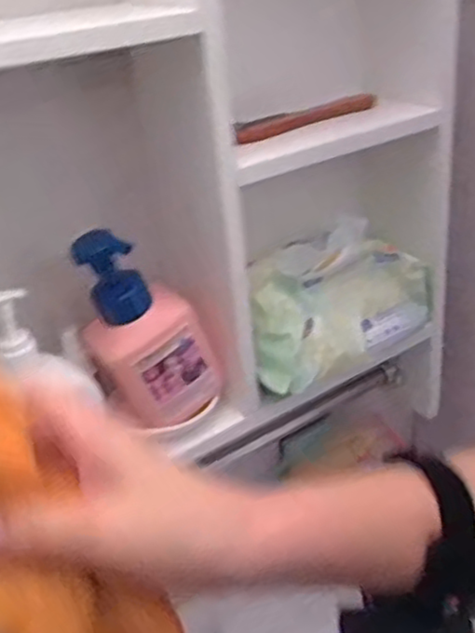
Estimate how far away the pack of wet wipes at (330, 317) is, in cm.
67.3
